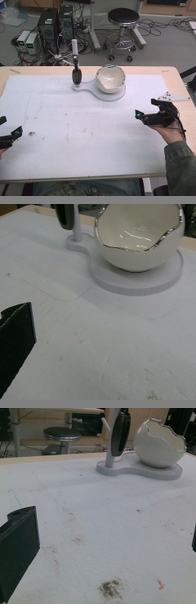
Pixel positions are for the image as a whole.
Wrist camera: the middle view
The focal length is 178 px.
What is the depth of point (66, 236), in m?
0.440
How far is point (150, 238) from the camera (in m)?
0.311
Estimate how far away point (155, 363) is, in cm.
19.8
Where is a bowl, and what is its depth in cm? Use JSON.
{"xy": [138, 237], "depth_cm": 32.0}
